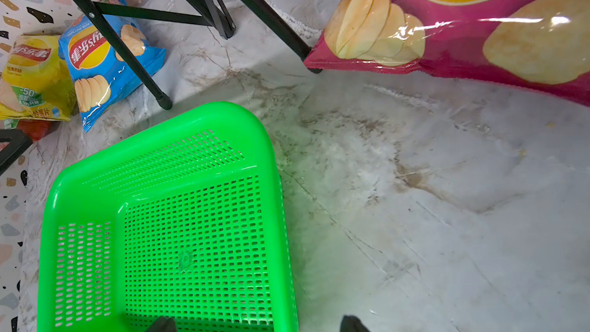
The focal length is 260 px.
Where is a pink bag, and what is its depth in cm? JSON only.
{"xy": [524, 19], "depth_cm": 15.5}
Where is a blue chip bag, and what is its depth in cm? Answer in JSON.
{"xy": [104, 78], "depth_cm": 39.8}
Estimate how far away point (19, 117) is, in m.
0.52
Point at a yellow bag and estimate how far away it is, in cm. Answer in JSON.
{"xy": [34, 94], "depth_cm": 49.2}
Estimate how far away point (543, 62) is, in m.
0.16
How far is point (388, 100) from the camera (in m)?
0.25
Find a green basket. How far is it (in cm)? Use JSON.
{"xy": [163, 230], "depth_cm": 38.1}
